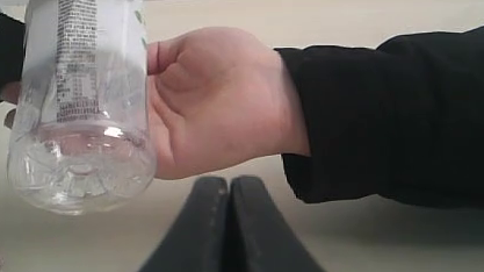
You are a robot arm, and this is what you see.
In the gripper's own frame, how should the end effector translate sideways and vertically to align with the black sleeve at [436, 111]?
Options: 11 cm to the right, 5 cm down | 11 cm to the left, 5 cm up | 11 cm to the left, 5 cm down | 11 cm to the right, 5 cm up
11 cm to the right, 5 cm down
